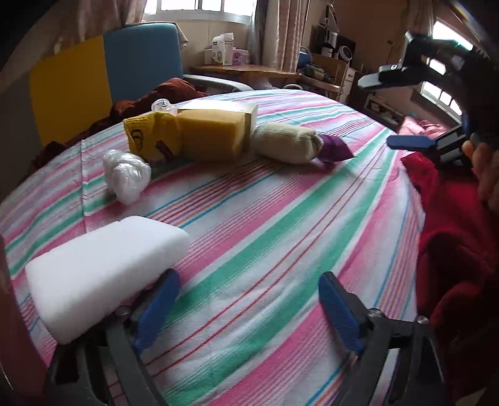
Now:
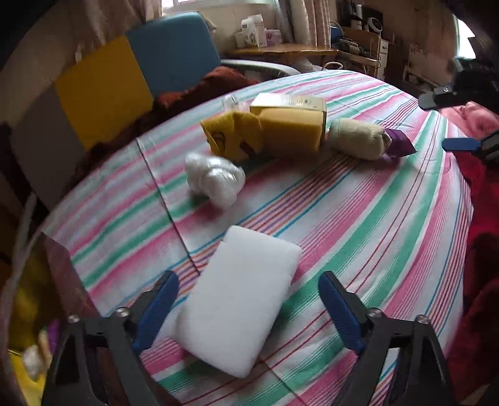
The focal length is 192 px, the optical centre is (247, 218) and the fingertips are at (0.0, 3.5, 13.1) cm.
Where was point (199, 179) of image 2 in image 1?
[109, 174]
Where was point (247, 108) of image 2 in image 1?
[173, 110]
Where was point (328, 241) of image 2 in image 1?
[226, 243]
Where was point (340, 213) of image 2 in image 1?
[248, 213]
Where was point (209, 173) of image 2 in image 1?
[116, 167]
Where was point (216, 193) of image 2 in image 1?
[118, 186]
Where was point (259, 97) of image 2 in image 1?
[192, 102]
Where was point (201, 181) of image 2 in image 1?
[111, 176]
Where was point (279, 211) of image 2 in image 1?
[180, 210]
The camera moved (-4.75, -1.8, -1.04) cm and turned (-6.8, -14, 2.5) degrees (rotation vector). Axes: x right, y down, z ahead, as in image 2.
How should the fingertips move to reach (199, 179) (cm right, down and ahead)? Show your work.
Match in image 1: (109, 174)
Lens distortion: too large to triangulate
Depth: about 17.2 cm
Right of the camera: about -4.5 cm
Down from the camera: about -3.6 cm
Offset = (right, down, depth) - fingertips = (-4.5, -3.6, 17.2) - (0.0, 3.5, 13.1) = (-4.5, -7.1, 4.1) cm
Between the fingers? no
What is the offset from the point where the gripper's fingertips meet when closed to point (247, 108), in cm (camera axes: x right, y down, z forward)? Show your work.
Match in image 1: (173, 110)
Lens distortion: too large to triangulate
Depth: about 21.2 cm
Right of the camera: about -0.1 cm
Down from the camera: about -13.7 cm
Offset = (right, down, depth) - fingertips = (-0.1, -13.7, 21.2) - (0.0, 3.5, 13.1) = (-0.1, -17.2, 8.1) cm
Between the fingers? no
